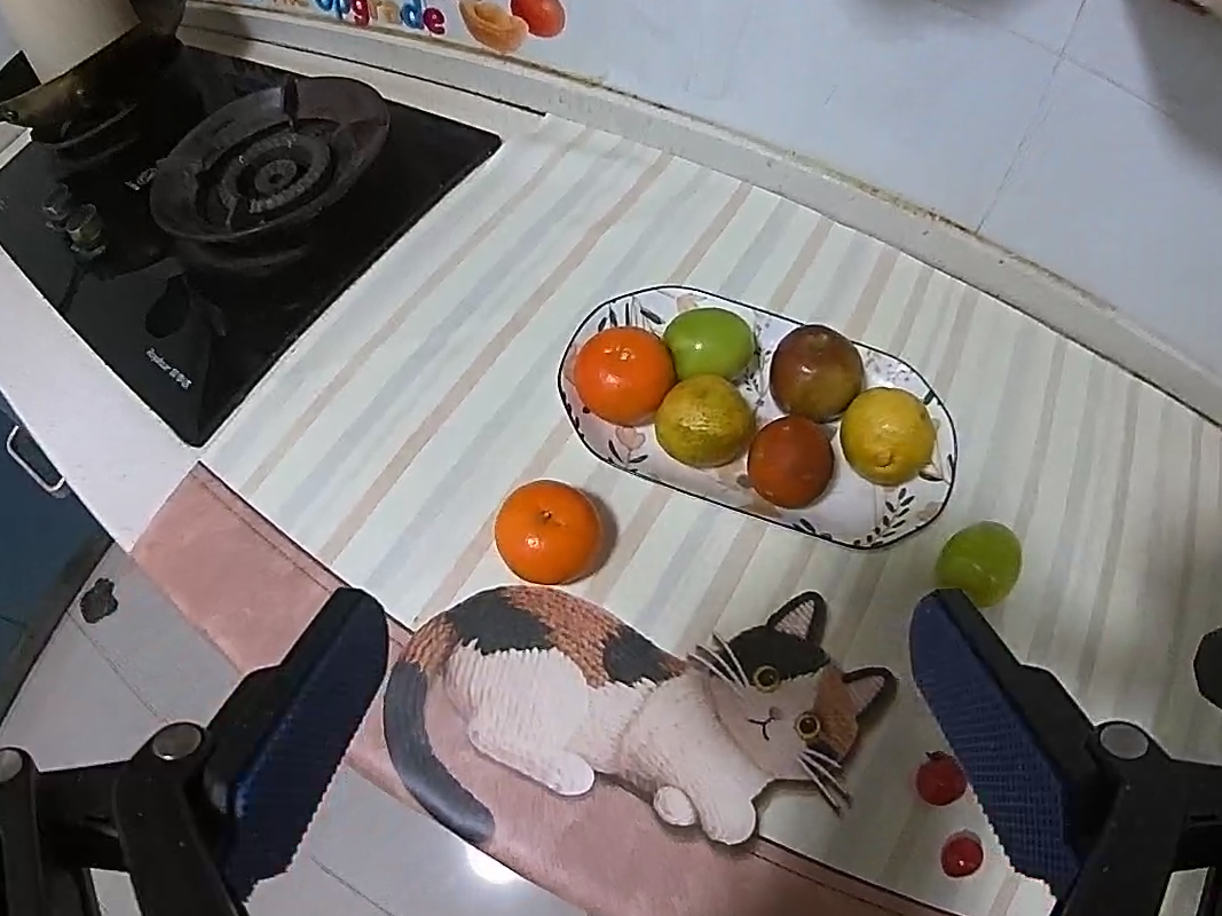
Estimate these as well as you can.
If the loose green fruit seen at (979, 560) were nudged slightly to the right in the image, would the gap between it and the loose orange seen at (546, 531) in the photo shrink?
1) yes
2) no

2

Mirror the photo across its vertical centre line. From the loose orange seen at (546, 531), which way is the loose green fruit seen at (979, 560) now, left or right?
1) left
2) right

1

